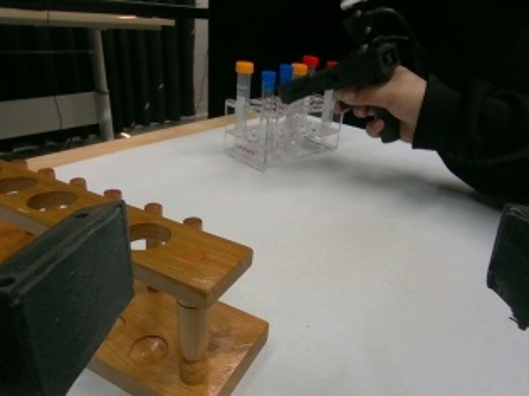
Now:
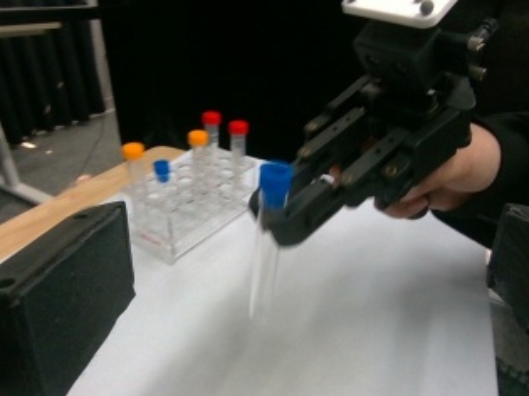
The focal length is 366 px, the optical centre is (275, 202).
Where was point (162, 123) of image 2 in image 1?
hidden
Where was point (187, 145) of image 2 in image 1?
hidden
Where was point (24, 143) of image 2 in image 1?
[123, 133]
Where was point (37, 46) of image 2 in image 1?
[148, 49]
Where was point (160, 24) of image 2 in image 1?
[258, 28]
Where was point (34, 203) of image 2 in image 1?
hidden
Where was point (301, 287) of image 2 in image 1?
[379, 201]
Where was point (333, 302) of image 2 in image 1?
[410, 214]
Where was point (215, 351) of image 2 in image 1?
[298, 223]
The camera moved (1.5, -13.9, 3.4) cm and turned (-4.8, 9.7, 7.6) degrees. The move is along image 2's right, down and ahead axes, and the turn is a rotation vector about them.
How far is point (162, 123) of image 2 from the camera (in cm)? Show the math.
Same point in image 1: hidden, so can't triangulate
Estimated depth ~ 159.1 cm
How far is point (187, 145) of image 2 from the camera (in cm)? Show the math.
Same point in image 1: hidden, so can't triangulate
Estimated depth ~ 160.9 cm
